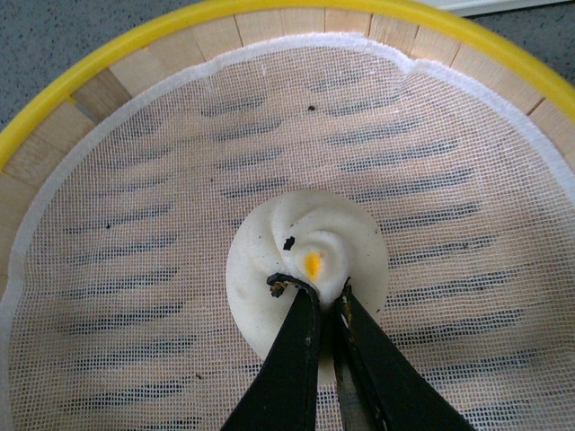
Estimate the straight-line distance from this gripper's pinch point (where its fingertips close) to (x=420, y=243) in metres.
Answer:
0.055

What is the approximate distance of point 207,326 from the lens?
0.132 meters

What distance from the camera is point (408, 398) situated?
0.060 meters

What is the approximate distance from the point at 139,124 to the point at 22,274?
2.91 inches

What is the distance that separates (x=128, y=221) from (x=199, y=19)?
85 millimetres

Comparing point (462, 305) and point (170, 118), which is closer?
point (462, 305)

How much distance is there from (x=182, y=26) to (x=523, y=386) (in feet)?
0.563

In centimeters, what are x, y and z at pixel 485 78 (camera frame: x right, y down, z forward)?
(7.1, -5.1, 12.7)

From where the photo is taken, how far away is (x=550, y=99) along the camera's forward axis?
0.380 feet

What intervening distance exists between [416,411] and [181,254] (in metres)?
0.108

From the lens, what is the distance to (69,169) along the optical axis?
14.5 centimetres

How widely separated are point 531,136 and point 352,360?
0.107m

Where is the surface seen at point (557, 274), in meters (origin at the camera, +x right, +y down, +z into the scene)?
(0.090, 0.018, 0.119)

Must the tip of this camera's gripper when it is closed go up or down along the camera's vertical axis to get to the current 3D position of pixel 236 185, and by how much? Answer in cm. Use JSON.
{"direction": "up", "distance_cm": 3.6}

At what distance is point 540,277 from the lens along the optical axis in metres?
0.122

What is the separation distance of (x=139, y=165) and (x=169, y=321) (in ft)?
0.226

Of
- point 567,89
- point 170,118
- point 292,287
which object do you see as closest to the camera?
point 292,287

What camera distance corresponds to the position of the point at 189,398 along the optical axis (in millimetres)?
124

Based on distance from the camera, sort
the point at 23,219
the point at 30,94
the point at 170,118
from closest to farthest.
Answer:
the point at 23,219
the point at 170,118
the point at 30,94

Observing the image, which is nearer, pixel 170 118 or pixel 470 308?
pixel 470 308

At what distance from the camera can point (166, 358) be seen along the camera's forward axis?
0.424ft

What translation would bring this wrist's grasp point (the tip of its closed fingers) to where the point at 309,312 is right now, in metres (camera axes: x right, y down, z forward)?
(-0.004, -0.001, -0.023)

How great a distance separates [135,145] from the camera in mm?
155

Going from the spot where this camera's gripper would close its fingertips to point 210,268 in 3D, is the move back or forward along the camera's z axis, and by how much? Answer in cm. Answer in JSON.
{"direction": "forward", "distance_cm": 3.8}

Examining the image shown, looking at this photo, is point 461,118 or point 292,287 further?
point 461,118

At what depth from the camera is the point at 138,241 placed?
0.147m

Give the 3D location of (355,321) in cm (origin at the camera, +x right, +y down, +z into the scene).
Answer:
(1.5, 2.2, 7.7)
